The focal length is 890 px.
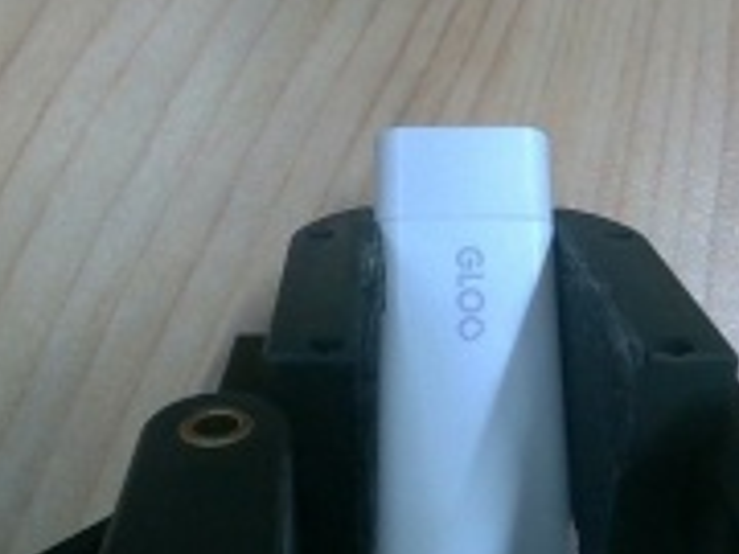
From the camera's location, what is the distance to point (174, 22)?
12.9 cm

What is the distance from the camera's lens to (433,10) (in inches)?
5.14

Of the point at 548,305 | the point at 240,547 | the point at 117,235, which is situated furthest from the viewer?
the point at 117,235

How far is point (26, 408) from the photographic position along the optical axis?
0.109 meters

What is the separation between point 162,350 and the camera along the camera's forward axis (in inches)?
4.39

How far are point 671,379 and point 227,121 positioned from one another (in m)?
0.074

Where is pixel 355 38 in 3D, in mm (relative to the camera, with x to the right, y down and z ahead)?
(-2, -34, 128)

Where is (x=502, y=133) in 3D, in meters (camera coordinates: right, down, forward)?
(0.015, -0.016, 0.097)

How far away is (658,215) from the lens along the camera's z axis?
119 mm

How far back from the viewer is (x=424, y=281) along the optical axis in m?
0.092

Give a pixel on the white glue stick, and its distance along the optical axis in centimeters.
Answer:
(465,379), 8.8 centimeters

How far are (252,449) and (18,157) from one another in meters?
0.071

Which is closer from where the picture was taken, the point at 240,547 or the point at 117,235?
the point at 240,547

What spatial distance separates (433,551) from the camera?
3.25 inches

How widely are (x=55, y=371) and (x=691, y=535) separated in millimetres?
75

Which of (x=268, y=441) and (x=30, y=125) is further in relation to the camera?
(x=30, y=125)

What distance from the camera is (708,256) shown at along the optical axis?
0.117 m

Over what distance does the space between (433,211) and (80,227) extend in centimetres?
5.0
